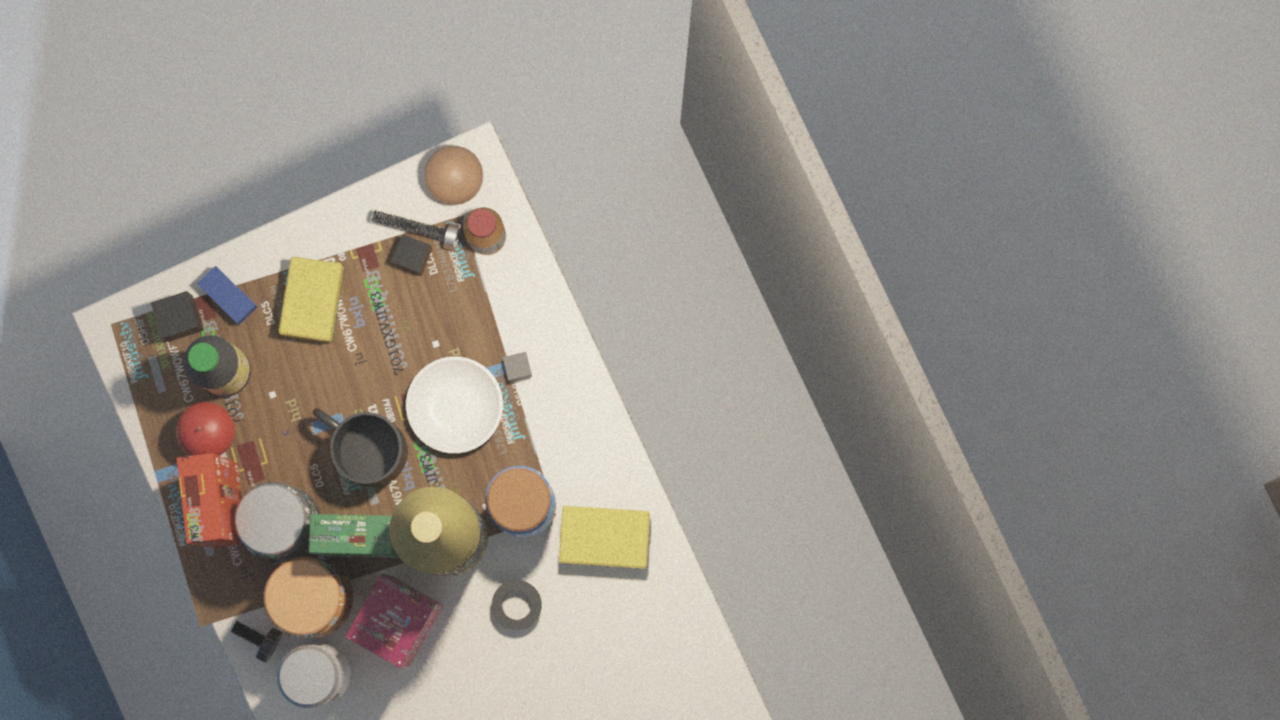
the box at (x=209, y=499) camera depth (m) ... 2.72
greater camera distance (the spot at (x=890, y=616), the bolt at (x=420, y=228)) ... spot at (x=890, y=616)
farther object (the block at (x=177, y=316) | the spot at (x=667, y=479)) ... spot at (x=667, y=479)
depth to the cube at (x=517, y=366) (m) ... 2.89
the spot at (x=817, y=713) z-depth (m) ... 3.51
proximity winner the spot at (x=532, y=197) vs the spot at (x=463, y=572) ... spot at (x=463, y=572)
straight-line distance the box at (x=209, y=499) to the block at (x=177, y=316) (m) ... 0.26
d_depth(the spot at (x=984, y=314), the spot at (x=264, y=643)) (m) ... 0.71
